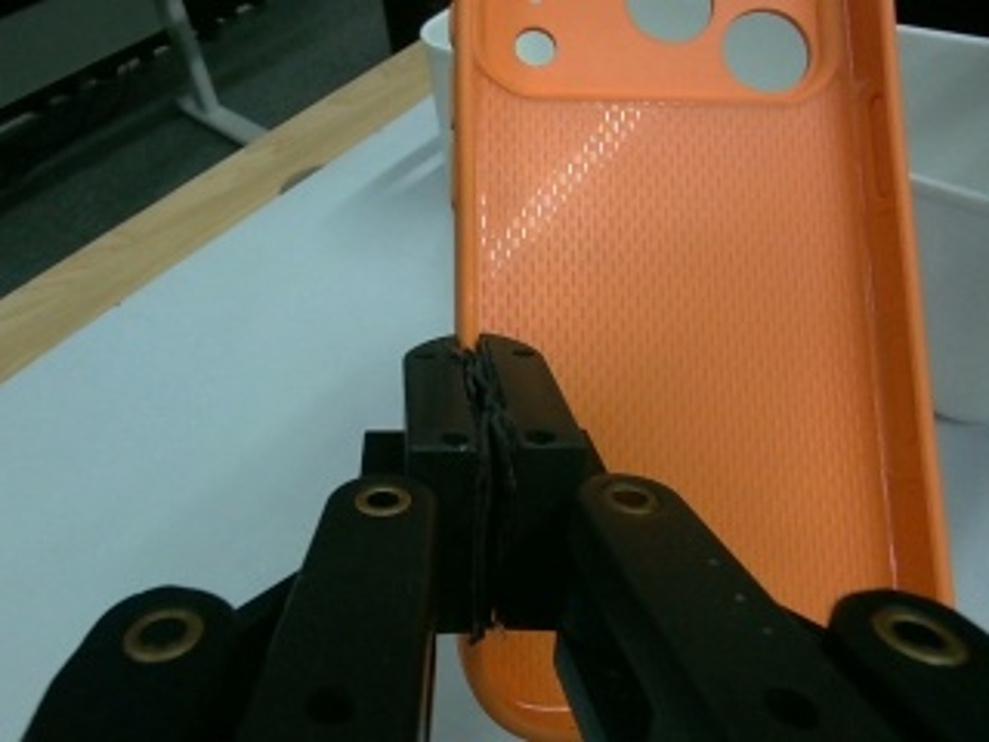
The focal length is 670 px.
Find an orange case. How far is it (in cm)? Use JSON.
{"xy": [684, 233], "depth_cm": 10.5}
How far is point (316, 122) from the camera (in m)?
0.497
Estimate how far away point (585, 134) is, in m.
0.107
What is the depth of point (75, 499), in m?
0.279
